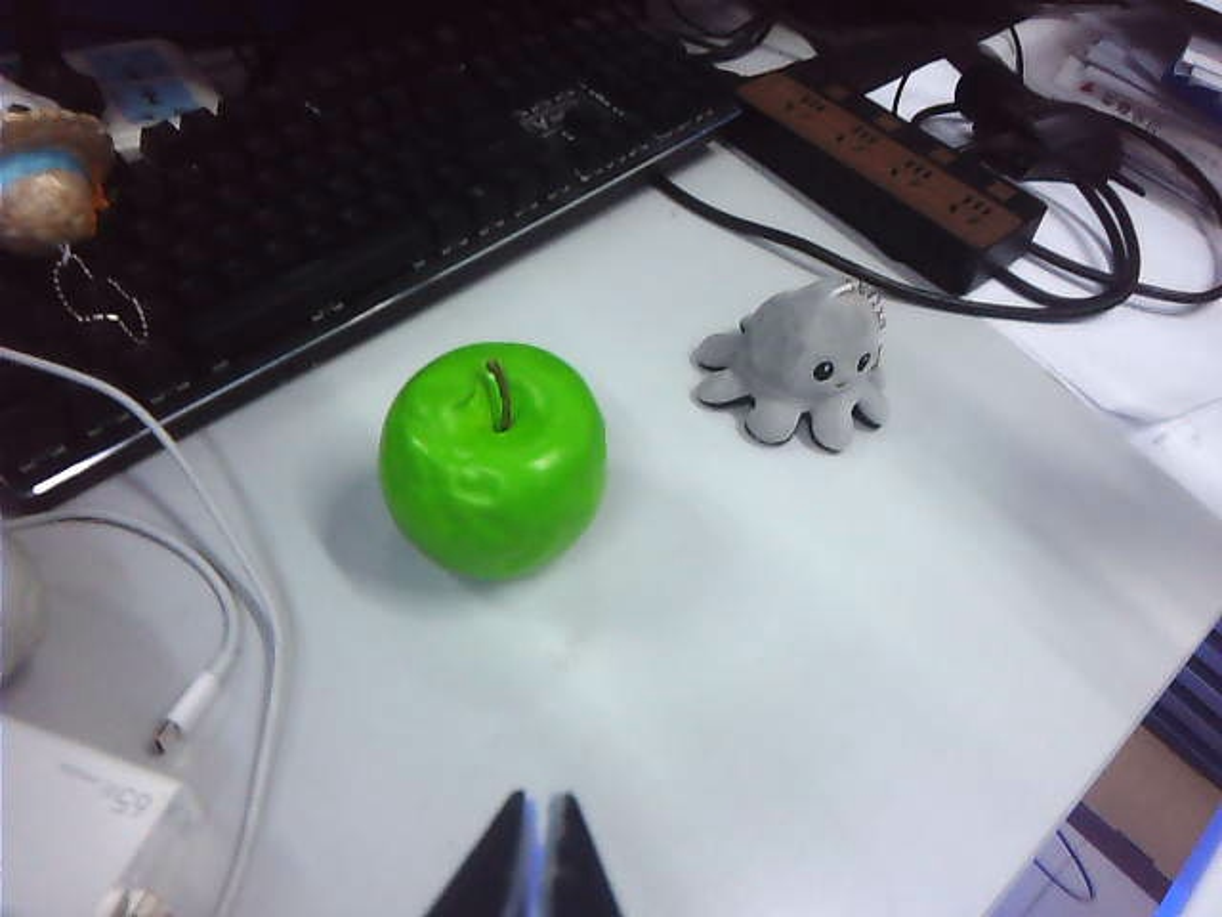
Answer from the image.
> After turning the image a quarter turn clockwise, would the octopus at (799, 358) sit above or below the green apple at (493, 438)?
below
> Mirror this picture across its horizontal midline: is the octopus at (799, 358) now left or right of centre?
right
